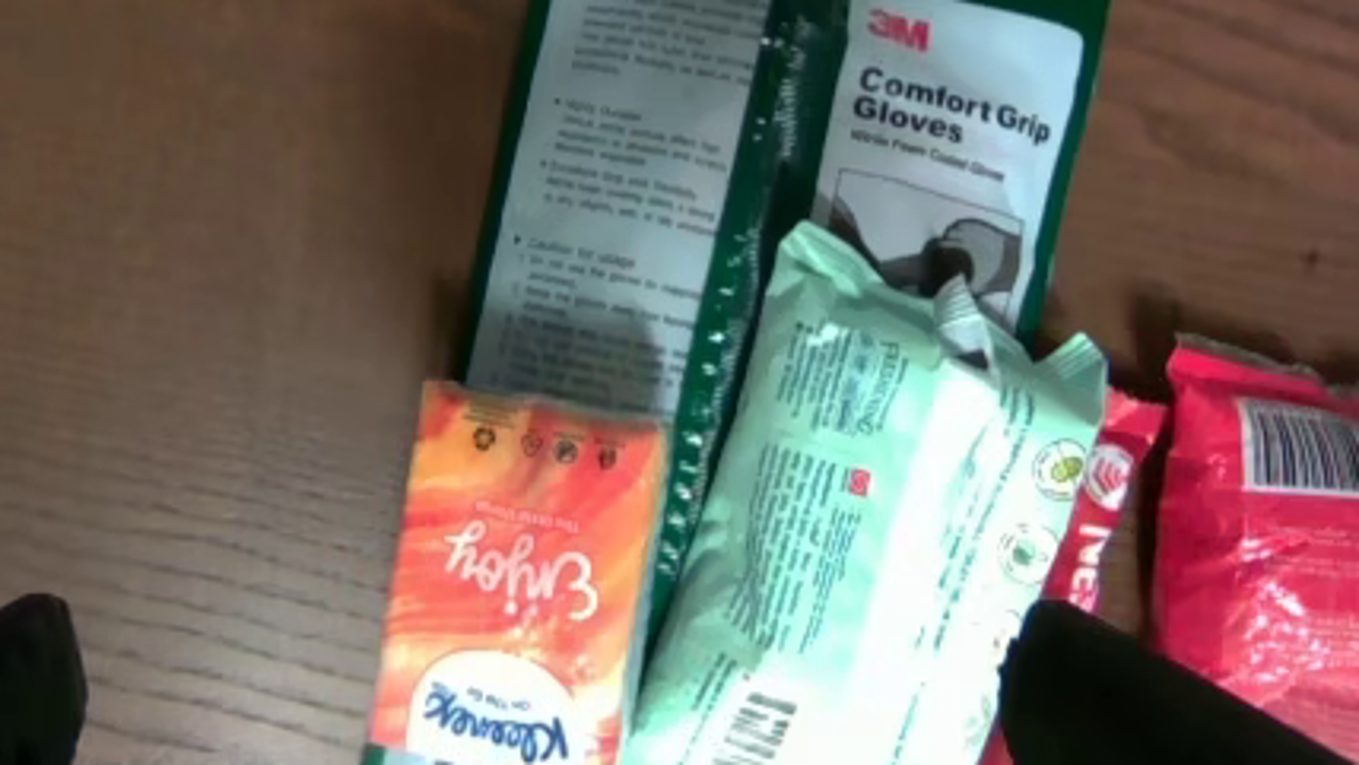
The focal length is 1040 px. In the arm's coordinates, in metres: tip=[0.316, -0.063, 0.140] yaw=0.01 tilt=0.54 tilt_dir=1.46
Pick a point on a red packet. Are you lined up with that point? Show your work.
Red packet: at (1351, 550)
Where the gripper would land: (491, 506)
Error right in the image: about 0.181 m
Error up in the image: about -0.010 m
Image right, in the arm's axes = (cos(yaw), sin(yaw)) = (cos(0.01), sin(0.01)) = (1.000, 0.010)
Image up, in the arm's axes = (-sin(yaw), cos(yaw)) = (-0.010, 1.000)
Move = error right * image right + error up * image up = 0.181 * (1.000, 0.010) + (-0.010) * (-0.010, 1.000) = (0.181, -0.008) m
Target = tip + move = (0.316, -0.063) + (0.181, -0.008) = (0.497, -0.071) m
Distance to move = sqrt(0.181^2 + (-0.008)^2) = 0.181 m
Lined up (within 0.02 m)? 0.181 >= 0.02, so no
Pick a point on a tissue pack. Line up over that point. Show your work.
Tissue pack: at (525, 579)
Where the gripper would land: (491, 506)
Error right in the image: about 0.006 m
Error up in the image: about -0.014 m
Image right, in the arm's axes = (cos(yaw), sin(yaw)) = (cos(0.01), sin(0.01)) = (1.000, 0.010)
Image up, in the arm's axes = (-sin(yaw), cos(yaw)) = (-0.010, 1.000)
Move = error right * image right + error up * image up = 0.006 * (1.000, 0.010) + (-0.014) * (-0.010, 1.000) = (0.006, -0.014) m
Target = tip + move = (0.316, -0.063) + (0.006, -0.014) = (0.322, -0.077) m
Distance to move = sqrt(0.006^2 + (-0.014)^2) = 0.015 m
Lined up before moving (within 0.02 m)? 0.015 < 0.02, so yes
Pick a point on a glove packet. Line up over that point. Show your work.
Glove packet: at (814, 71)
Where the gripper would land: (491, 506)
Error right in the image: about 0.075 m
Error up in the image: about 0.097 m
Image right, in the arm's axes = (cos(yaw), sin(yaw)) = (cos(0.01), sin(0.01)) = (1.000, 0.010)
Image up, in the arm's axes = (-sin(yaw), cos(yaw)) = (-0.010, 1.000)
Move = error right * image right + error up * image up = 0.075 * (1.000, 0.010) + 0.097 * (-0.010, 1.000) = (0.074, 0.098) m
Target = tip + move = (0.316, -0.063) + (0.074, 0.098) = (0.390, 0.035) m
Distance to move = sqrt(0.074^2 + 0.098^2) = 0.123 m
Lined up before moving (within 0.02 m)? 0.123 >= 0.02, so no
